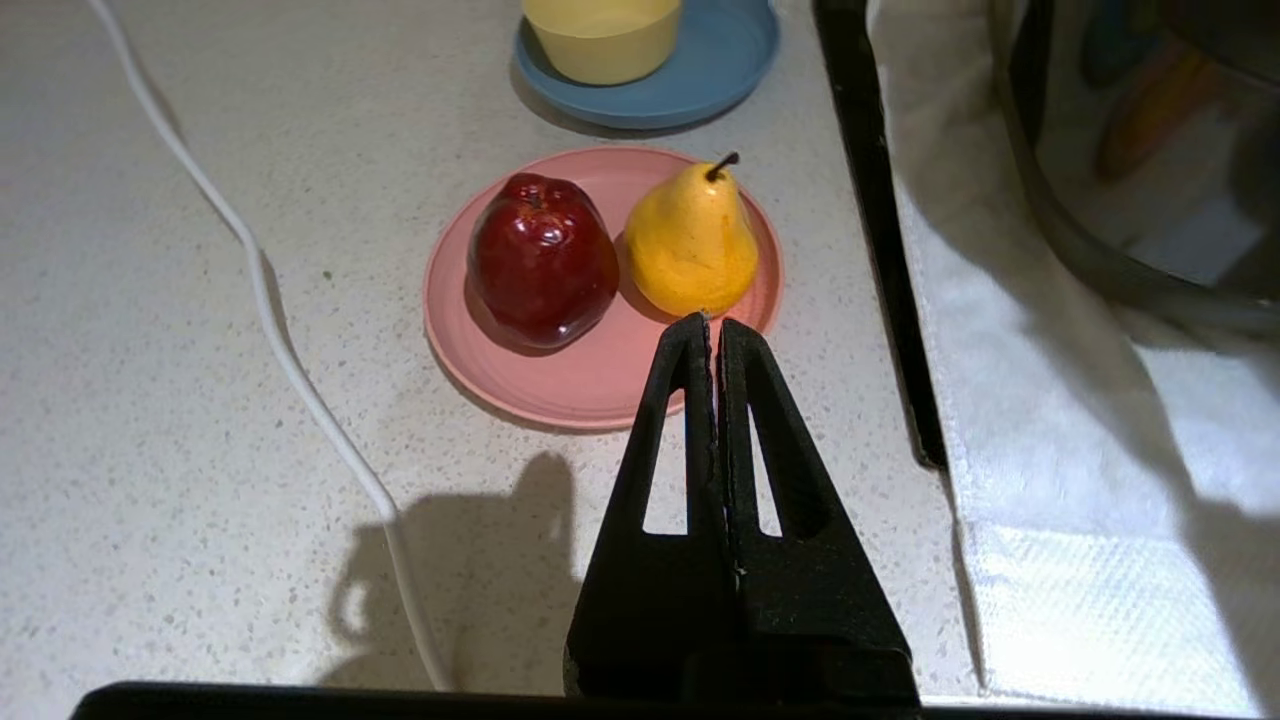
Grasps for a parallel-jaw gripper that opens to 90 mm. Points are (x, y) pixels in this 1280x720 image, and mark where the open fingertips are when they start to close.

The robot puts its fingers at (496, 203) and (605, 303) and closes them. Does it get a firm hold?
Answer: Yes

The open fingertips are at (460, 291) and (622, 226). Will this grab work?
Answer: Yes

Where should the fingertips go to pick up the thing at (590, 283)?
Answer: [[478, 308], [602, 203]]

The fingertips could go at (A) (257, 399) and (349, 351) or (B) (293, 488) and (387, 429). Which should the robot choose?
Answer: A

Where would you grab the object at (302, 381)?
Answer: [[252, 349], [323, 313]]

